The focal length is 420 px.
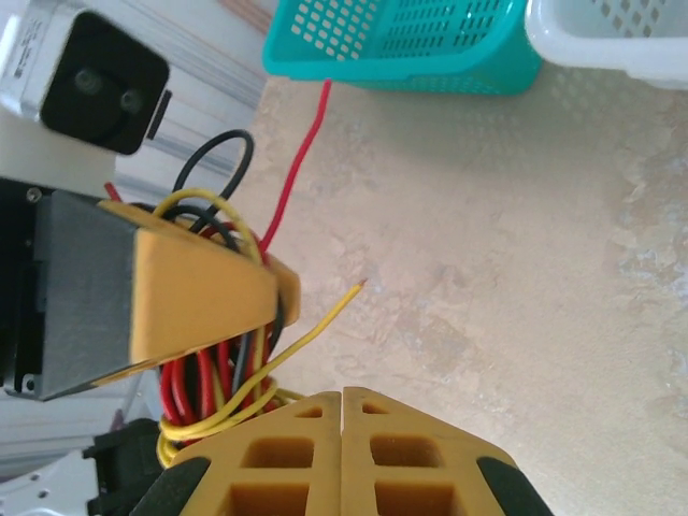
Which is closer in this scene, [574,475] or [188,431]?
[188,431]

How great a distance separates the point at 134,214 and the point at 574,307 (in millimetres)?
263

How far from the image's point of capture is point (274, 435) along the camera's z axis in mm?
72

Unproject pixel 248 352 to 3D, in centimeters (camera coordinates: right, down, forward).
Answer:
(-2.8, 3.0, 13.0)

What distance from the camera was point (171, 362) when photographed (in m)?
0.13

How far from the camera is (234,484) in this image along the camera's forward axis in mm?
59

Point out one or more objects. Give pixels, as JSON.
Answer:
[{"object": "yellow wire", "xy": [329, 319]}]

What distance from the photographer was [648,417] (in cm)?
23.6

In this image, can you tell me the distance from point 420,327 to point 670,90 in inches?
9.08

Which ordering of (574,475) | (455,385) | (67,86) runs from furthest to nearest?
(455,385) > (574,475) > (67,86)

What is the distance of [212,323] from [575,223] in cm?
25.8

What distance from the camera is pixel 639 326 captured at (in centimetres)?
24.8

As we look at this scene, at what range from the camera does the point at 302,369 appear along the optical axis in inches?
17.12

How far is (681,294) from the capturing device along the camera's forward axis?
237 mm

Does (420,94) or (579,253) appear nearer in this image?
(579,253)

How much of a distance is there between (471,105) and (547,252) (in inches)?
5.73

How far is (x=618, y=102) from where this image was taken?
0.28 m

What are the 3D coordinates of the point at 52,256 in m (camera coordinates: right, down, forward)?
(-0.083, 0.000, 0.120)
